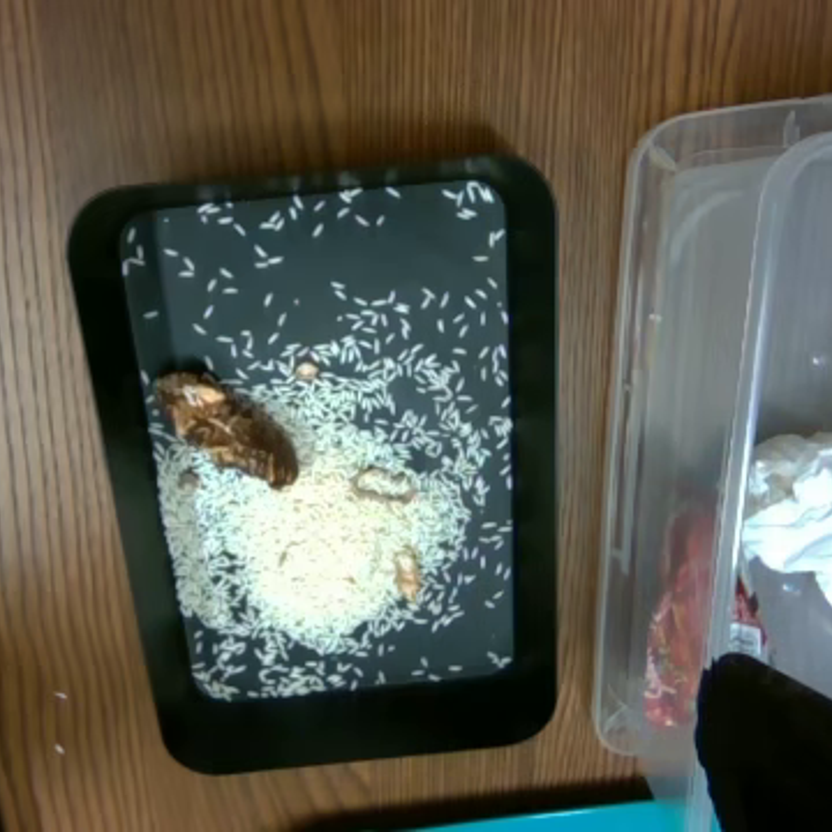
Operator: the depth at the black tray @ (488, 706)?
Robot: Approx. 0.395 m
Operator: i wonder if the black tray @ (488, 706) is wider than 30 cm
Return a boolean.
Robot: False
